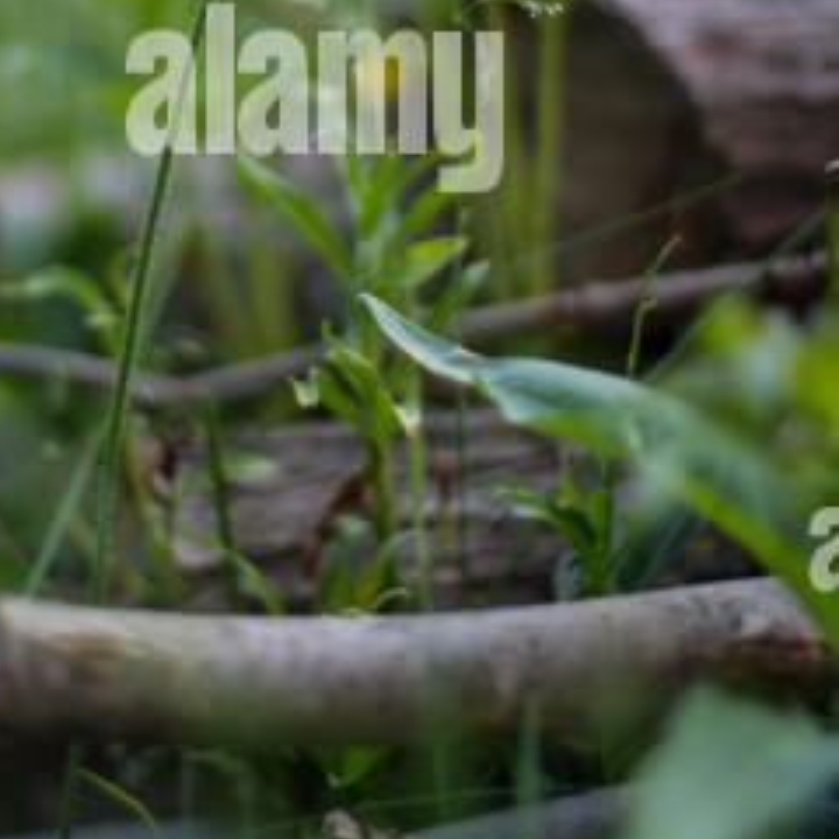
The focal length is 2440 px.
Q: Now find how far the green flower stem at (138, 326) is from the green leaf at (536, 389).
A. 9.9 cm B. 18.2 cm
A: A. 9.9 cm
